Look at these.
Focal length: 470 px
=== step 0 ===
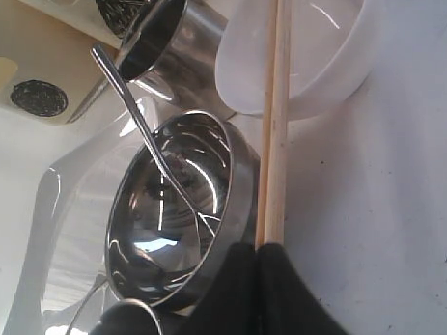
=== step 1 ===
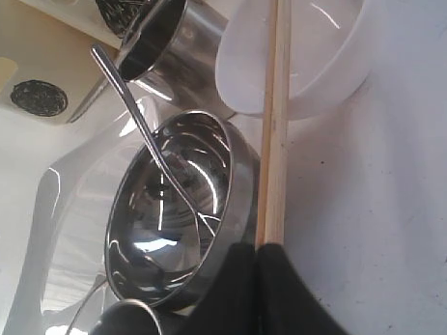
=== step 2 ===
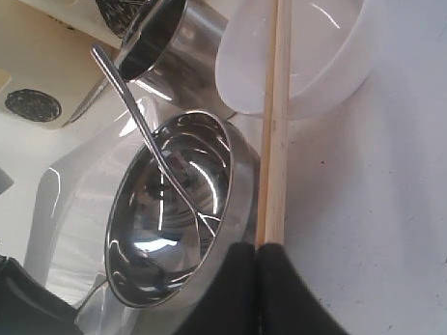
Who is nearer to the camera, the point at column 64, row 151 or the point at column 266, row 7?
Of the point at column 64, row 151 and the point at column 266, row 7, the shallower in depth is the point at column 266, row 7.

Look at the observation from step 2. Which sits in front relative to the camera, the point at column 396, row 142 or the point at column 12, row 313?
Depth-wise, of the point at column 396, row 142 and the point at column 12, row 313, the nearer is the point at column 396, row 142.

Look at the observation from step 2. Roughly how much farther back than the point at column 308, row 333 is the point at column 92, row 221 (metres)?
Seen from the camera, the point at column 92, row 221 lies further off than the point at column 308, row 333 by about 0.462 metres.

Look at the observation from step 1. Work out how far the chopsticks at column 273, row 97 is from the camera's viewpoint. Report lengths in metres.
As far as I can tell, the chopsticks at column 273, row 97 are 0.235 metres from the camera.

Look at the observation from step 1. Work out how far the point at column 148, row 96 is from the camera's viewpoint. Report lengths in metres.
Looking through the camera, the point at column 148, row 96 is about 0.523 metres away.

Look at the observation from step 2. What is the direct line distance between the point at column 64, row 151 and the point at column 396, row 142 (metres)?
Measured in 3D, the distance from the point at column 64, row 151 to the point at column 396, row 142 is 0.566 metres.

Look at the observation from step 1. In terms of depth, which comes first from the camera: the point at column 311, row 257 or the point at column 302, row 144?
Checking the point at column 311, row 257 against the point at column 302, row 144, the one with less depth is the point at column 311, row 257.

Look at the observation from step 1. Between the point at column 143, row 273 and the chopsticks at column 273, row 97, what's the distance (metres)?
From the point at column 143, row 273 to the chopsticks at column 273, row 97 it is 0.177 metres.

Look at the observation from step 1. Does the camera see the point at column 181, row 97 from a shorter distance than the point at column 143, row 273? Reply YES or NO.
NO.

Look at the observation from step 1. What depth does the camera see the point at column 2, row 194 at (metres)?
The estimated depth of the point at column 2, row 194 from the camera is 0.822 metres.

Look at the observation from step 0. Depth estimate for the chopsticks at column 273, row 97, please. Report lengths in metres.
The image puts the chopsticks at column 273, row 97 at a depth of 0.235 metres.

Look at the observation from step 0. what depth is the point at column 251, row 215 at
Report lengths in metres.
As far as I can tell, the point at column 251, row 215 is 0.280 metres from the camera.

